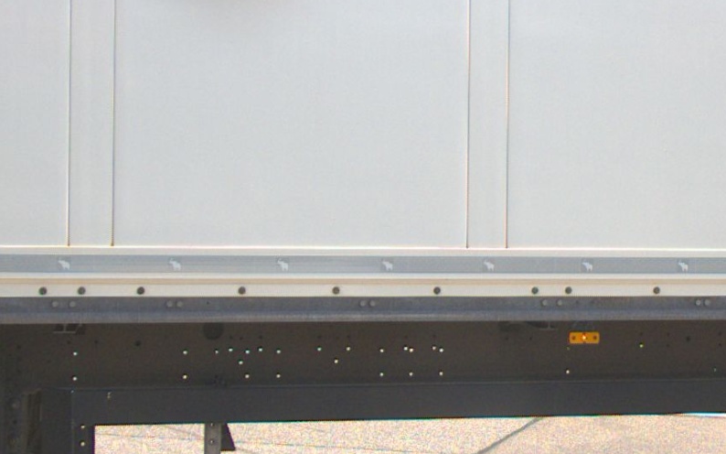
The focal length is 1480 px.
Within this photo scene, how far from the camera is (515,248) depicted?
16.3 feet

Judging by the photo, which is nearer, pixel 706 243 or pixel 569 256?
pixel 569 256

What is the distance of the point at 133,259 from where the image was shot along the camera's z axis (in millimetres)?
4509

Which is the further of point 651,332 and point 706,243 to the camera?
point 706,243

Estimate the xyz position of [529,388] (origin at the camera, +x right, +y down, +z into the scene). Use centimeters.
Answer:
(81, 75, 717)

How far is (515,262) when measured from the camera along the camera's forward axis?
4623mm

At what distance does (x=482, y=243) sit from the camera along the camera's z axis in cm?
496

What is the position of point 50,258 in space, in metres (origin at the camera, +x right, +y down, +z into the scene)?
(-0.93, 0.09, 4.48)

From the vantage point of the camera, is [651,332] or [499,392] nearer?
[651,332]

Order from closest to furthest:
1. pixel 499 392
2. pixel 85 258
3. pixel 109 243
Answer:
pixel 85 258 → pixel 109 243 → pixel 499 392

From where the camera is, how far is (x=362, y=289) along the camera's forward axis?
490 centimetres

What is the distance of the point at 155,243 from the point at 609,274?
1467 millimetres

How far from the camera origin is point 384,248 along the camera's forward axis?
4.91 m

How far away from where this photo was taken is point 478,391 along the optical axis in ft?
23.3

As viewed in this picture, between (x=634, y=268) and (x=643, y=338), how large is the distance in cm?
23

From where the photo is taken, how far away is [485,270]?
4628 mm

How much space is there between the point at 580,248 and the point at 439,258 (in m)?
0.61

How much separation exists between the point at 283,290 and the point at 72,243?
0.68m

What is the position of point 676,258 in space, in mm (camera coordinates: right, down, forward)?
(1009, 96, 4699)

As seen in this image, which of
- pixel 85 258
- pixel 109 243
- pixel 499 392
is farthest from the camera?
pixel 499 392

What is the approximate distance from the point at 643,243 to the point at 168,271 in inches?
64.1

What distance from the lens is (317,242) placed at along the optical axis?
486cm

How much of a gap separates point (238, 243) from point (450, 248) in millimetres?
704
